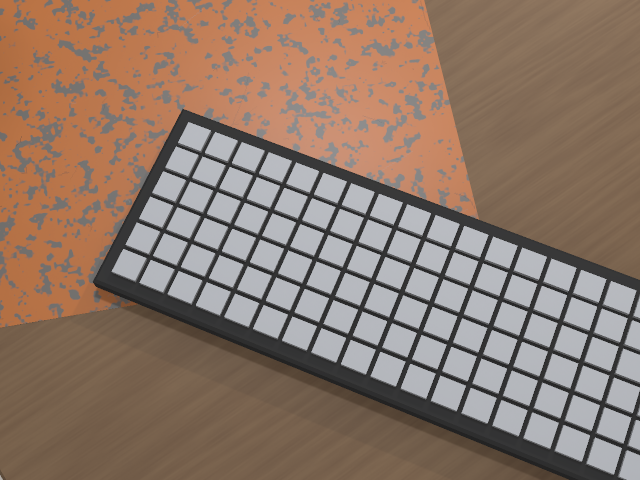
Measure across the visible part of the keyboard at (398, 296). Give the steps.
True span: about 13.0 cm
Endpoints: (360, 394), (436, 204)
Apparent span = sqrt((436 - 360)^2 + (394 - 204)^2) = 205 px
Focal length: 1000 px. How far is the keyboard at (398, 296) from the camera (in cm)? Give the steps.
Depth = focal length * true span / apparent span = 1000 * 13.0 / 205 = 63.4 cm
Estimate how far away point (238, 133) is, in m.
0.65
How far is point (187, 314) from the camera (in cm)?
61.0
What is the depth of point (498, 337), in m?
0.60
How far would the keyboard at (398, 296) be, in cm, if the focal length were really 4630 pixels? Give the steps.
Depth = focal length * true span / apparent span = 4630 * 13.0 / 205 = 293.6 cm
